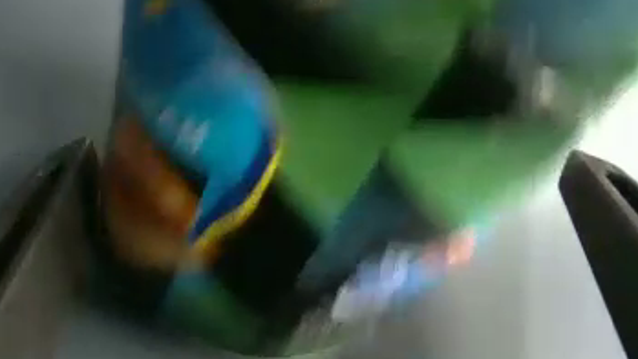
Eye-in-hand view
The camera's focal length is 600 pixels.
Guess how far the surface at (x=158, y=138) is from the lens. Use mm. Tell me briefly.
Approximately 76 millimeters.
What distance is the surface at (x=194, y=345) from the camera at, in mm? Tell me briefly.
Looks like 107 millimeters.
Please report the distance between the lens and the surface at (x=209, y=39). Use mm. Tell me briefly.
I'd say 65 millimeters.
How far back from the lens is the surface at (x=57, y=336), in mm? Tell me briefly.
Around 99 millimeters.
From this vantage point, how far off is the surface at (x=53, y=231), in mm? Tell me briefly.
I'd say 96 millimeters.
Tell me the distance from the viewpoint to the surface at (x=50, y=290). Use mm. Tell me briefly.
About 94 millimeters.
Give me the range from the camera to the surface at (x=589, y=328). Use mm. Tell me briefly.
I'd estimate 144 millimeters.
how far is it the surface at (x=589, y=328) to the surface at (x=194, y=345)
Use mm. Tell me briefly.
approx 94 millimeters
